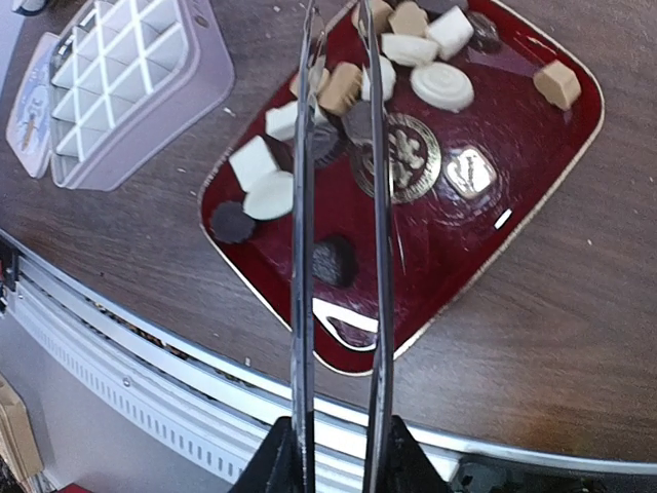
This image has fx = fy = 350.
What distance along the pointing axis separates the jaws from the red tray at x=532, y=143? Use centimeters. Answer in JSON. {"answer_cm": 12.5}
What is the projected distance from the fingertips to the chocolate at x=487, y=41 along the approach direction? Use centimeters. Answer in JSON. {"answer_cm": 14.7}
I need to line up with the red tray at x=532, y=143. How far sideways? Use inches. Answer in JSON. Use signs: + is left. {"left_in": -4.5}
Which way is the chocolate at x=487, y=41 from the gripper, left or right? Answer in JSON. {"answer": "right"}
